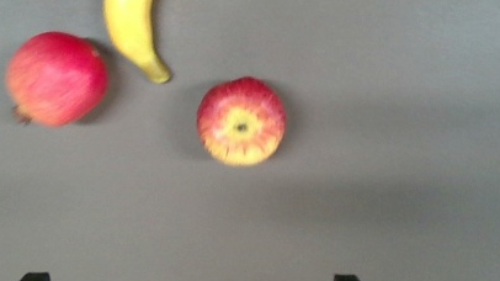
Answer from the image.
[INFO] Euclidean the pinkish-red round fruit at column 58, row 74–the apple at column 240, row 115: 14.6 cm.
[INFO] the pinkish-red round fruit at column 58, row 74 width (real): 7.8 cm.
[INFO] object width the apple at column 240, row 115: 7.0 cm.
